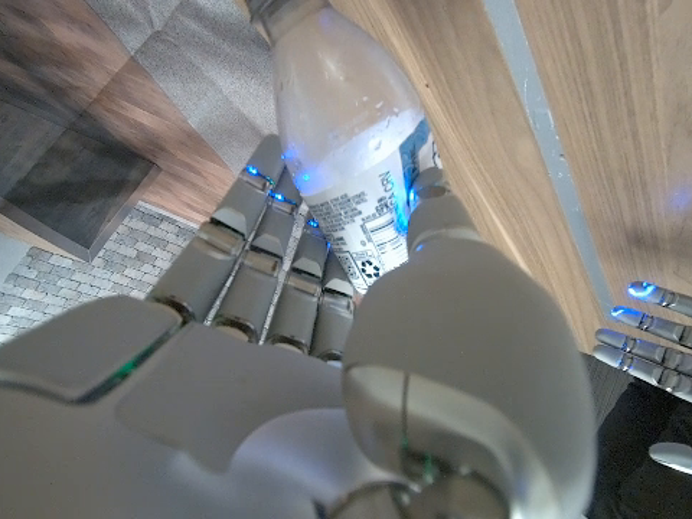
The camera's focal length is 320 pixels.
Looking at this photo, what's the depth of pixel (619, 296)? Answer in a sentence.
It's 0.438 meters away.
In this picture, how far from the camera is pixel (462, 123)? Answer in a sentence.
The depth is 0.334 meters.
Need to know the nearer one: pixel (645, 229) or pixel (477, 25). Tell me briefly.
Looks like pixel (477, 25).
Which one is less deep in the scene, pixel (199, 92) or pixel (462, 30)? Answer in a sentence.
I'd say pixel (462, 30).
